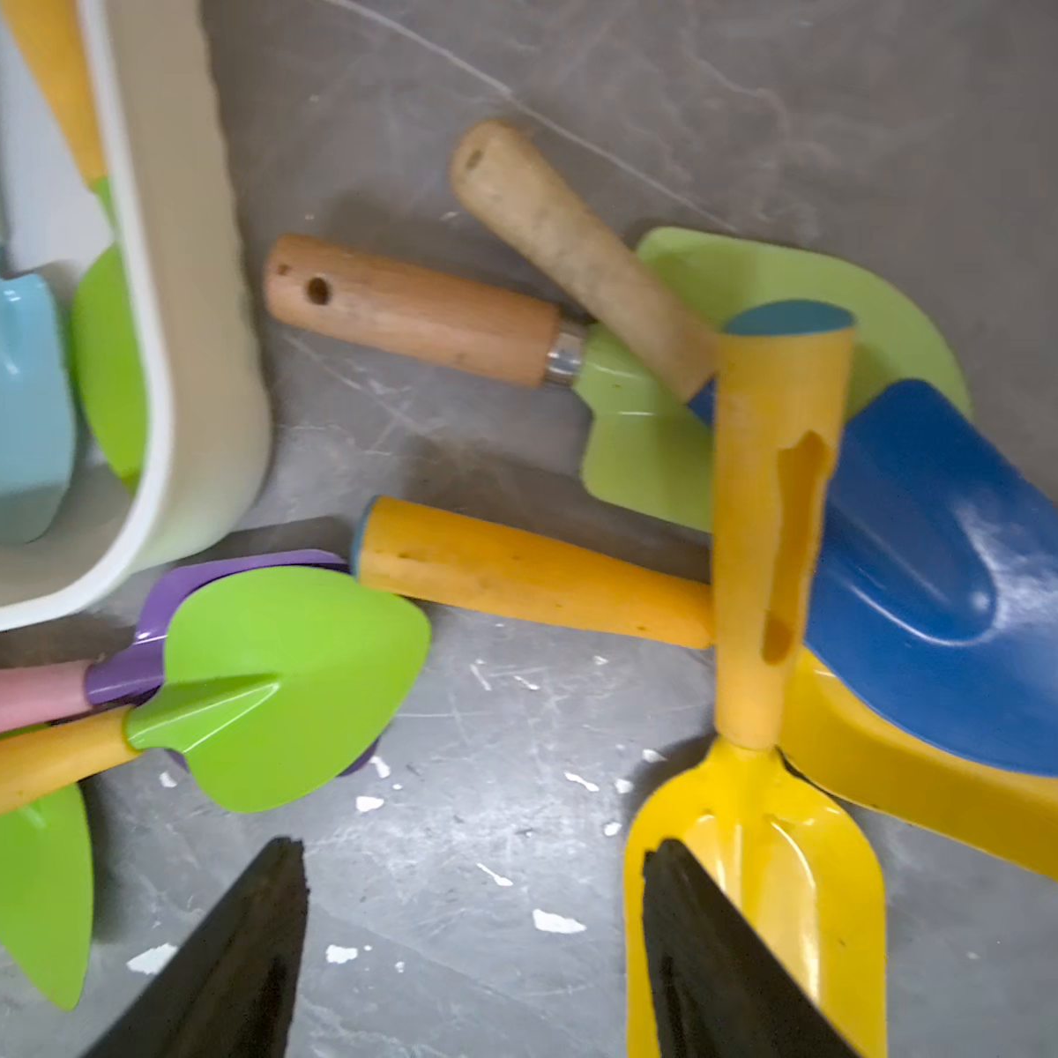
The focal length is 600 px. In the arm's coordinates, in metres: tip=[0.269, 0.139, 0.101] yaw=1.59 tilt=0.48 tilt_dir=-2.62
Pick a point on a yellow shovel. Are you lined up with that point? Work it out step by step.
Yellow shovel: pixel (782, 852)
Spot straight below the gripper: (533, 686)
Offset right in the image: about 0.072 m
Offset up in the image: about -0.038 m
Image right, in the arm's axes = (cos(yaw), sin(yaw)) = (cos(1.59), sin(1.59)) = (-0.019, 1.000)
Image up, in the arm's axes = (-sin(yaw), cos(yaw)) = (-1.000, -0.019)
Move = offset right * image right + offset up * image up = 0.072 * (-0.019, 1.000) + (-0.038) * (-1.000, -0.019) = (0.037, 0.073) m
New position = tip + move = (0.269, 0.139) + (0.037, 0.073) = (0.306, 0.212) m
Length of the move = sqrt(0.037^2 + 0.073^2) = 0.082 m
Lined up (within 0.02 m)? 0.082 >= 0.02, so no
